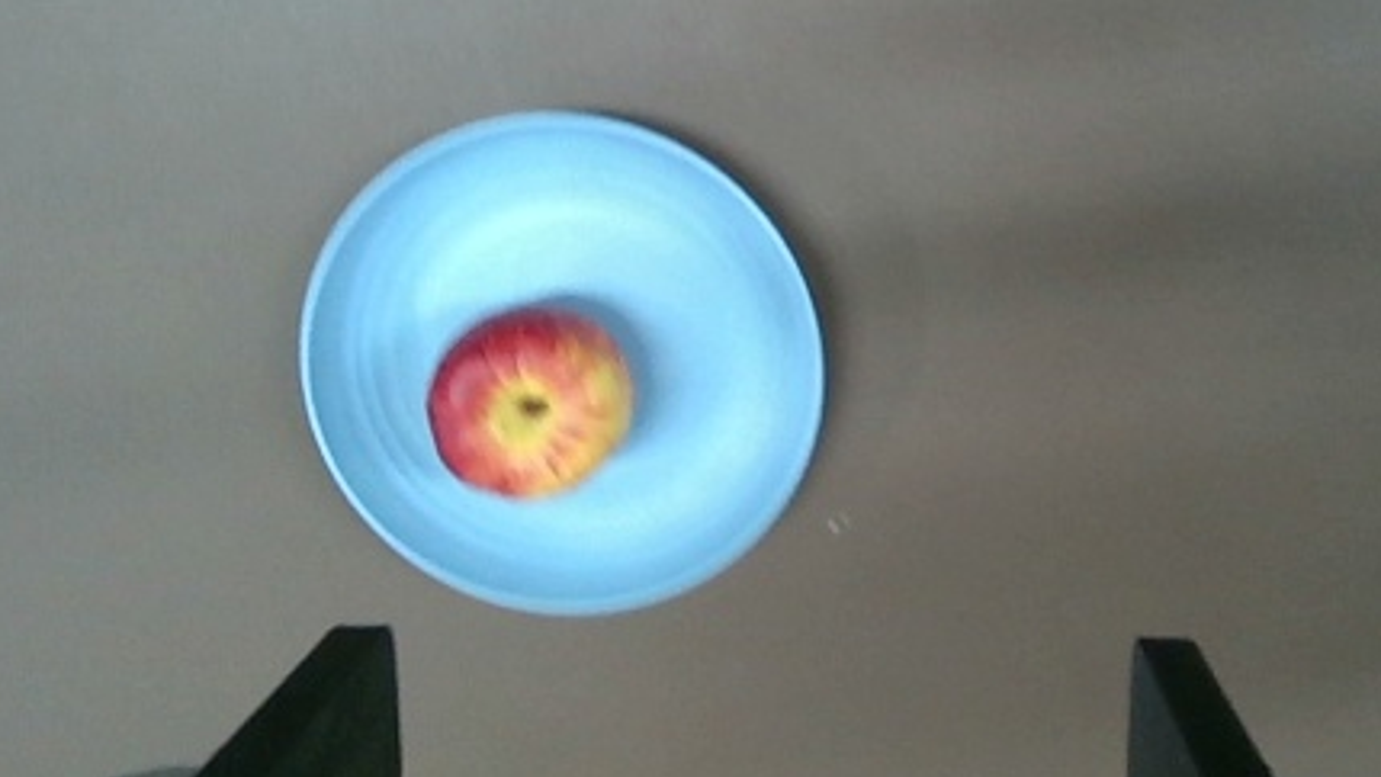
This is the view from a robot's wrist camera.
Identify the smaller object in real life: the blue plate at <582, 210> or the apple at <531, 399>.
The apple.
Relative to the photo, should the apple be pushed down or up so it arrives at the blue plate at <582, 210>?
Up.
